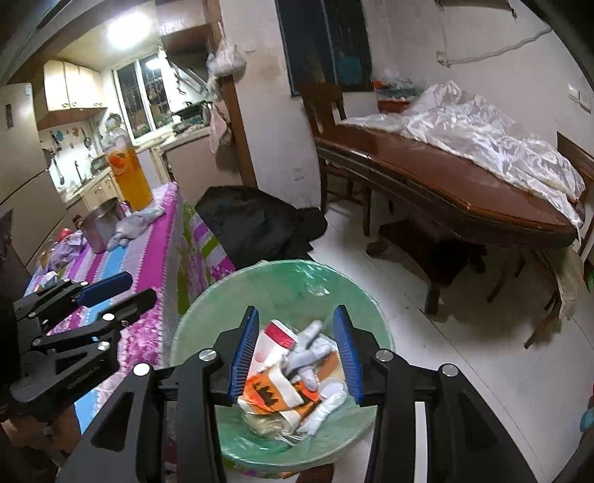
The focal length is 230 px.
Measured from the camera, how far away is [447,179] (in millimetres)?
398

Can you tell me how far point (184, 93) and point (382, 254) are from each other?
3383 millimetres

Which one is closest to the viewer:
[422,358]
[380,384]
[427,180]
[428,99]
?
[380,384]

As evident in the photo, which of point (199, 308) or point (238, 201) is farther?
point (238, 201)

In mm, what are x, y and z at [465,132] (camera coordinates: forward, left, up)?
(510, -546, 394)

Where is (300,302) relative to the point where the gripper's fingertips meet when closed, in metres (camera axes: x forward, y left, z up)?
(0.204, -0.003, -0.036)

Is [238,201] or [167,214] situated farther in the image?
[238,201]

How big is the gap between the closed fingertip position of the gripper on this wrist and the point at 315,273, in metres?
0.165

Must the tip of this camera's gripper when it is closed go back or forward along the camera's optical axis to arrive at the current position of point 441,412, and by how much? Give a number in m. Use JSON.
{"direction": "back", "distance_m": 0.085}

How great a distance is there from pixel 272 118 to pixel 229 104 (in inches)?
12.00

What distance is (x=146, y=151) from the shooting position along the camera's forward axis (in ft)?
7.688

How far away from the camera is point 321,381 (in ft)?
0.917

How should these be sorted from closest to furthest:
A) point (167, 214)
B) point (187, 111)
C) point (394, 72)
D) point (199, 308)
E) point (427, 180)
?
point (199, 308) < point (427, 180) < point (167, 214) < point (394, 72) < point (187, 111)

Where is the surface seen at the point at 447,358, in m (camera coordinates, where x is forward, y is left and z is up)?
(0.765, -0.663, -0.461)

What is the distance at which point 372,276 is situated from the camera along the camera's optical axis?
1.213m

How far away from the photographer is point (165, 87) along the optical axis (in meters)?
2.310

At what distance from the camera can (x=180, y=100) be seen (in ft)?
8.185

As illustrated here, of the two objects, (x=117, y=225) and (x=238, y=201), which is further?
(x=238, y=201)

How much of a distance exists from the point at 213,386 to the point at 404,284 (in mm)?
1233

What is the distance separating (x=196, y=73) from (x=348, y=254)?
2.190 m

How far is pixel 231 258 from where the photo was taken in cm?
124.2

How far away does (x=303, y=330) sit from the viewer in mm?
358

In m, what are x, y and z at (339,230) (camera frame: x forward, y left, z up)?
(1.581, -0.296, 0.163)

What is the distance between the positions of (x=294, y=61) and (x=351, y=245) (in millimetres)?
1341

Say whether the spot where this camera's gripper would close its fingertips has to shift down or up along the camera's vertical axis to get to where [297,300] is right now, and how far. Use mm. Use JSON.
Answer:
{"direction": "down", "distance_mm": 31}

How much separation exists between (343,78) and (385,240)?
53.57 inches

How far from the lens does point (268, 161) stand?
1.490 meters
